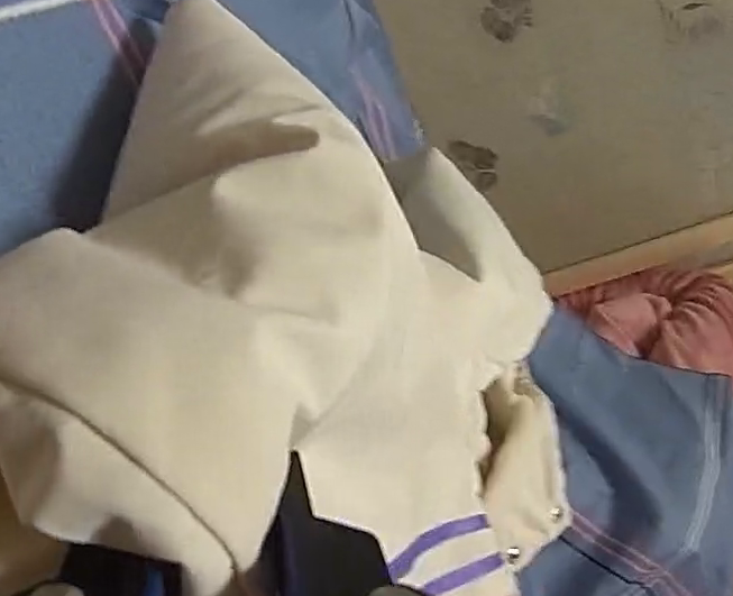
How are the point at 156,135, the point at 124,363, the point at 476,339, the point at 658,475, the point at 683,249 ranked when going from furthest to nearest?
the point at 683,249, the point at 658,475, the point at 476,339, the point at 156,135, the point at 124,363

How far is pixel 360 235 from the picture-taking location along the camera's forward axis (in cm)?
14.2

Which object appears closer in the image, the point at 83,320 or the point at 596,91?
the point at 83,320

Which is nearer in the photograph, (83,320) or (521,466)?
(83,320)

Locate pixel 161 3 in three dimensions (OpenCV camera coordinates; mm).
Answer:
(-72, -110, 233)

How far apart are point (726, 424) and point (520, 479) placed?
0.626 metres

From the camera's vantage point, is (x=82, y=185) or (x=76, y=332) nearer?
(x=76, y=332)

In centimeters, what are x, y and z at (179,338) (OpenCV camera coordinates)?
(-2.8, 0.6, 10.2)

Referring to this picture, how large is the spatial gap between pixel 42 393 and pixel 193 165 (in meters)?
0.082

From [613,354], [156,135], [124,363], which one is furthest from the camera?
[613,354]

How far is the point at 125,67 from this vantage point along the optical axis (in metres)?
0.204

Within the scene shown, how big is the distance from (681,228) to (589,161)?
0.239 meters

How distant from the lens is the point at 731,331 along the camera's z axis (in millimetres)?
1017

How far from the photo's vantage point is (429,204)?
0.481 metres

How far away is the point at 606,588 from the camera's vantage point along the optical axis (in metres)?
0.782

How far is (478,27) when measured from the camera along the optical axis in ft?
3.084

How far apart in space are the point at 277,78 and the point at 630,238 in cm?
112.3

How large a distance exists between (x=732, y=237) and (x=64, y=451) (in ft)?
4.240

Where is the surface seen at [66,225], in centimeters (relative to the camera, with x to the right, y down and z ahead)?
(-7.5, -1.9, 16.2)

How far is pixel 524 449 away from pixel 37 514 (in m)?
0.393

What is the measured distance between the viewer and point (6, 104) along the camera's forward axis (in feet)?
0.494

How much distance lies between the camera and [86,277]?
10.5 centimetres

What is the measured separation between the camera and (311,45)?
429 millimetres
